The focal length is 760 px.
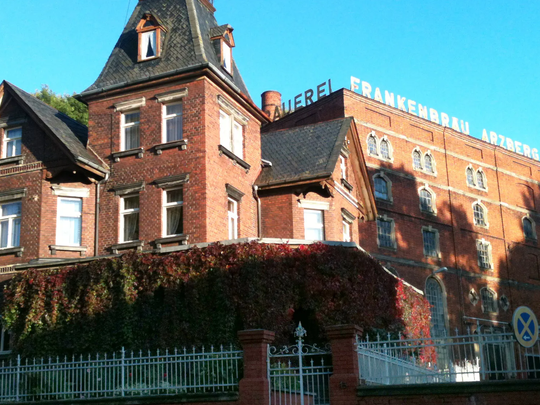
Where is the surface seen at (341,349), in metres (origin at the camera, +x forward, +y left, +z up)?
(13.81, -1.30, -2.67)

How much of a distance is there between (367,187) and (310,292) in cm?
1139

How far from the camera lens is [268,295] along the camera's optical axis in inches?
812

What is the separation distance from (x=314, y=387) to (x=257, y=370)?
113 cm

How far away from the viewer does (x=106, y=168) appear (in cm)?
2549

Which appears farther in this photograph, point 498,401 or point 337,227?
point 337,227

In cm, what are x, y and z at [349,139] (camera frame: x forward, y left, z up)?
(2996, -310, 245)

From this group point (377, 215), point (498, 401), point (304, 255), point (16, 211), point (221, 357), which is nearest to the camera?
point (498, 401)

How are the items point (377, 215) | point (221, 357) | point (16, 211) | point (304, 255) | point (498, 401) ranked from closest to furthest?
1. point (498, 401)
2. point (221, 357)
3. point (304, 255)
4. point (16, 211)
5. point (377, 215)

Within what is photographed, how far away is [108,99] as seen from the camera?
26375 millimetres

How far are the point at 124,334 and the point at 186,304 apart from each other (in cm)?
193

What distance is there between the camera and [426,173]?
47.0 metres

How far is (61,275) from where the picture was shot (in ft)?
72.9

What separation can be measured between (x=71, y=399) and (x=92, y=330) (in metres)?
5.95

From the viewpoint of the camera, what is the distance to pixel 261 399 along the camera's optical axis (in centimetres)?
1391

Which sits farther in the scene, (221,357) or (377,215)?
(377,215)

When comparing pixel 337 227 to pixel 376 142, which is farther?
pixel 376 142

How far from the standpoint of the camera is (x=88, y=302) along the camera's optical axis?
21555 millimetres

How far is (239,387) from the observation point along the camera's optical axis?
14.1 meters

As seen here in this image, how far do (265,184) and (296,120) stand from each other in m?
19.8

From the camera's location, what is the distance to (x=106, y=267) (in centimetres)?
2187

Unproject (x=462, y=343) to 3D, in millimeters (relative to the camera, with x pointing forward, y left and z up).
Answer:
(12972, -3282, -2402)

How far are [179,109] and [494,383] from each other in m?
15.7
